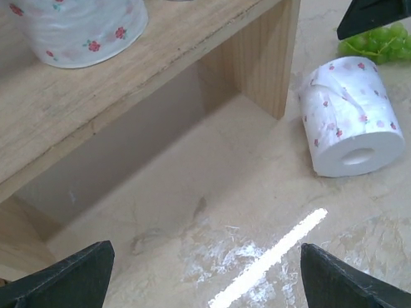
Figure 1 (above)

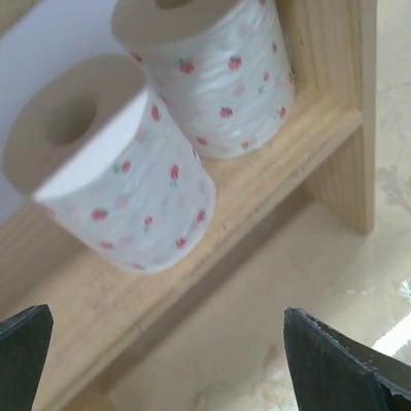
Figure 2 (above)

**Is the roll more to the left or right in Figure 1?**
right

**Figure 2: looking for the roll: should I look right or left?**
left

